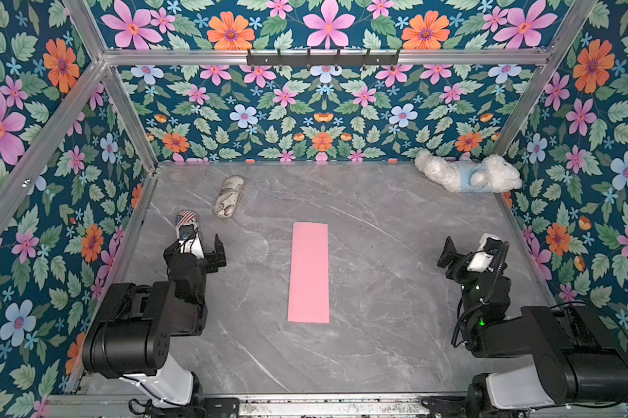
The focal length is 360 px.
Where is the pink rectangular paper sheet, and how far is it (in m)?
(308, 298), 0.921 m
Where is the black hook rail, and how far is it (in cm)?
(338, 60), 93.6 cm
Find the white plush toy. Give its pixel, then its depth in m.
(491, 173), 1.073 m
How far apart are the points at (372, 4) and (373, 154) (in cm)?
50.5
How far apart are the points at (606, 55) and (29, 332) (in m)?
1.390
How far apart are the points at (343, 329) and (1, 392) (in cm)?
69.8
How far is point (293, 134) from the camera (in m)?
1.179
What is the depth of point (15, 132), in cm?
70.2
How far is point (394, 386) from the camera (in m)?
0.794
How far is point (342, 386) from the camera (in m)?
0.798
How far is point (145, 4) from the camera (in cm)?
85.3
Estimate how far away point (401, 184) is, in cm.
116.8
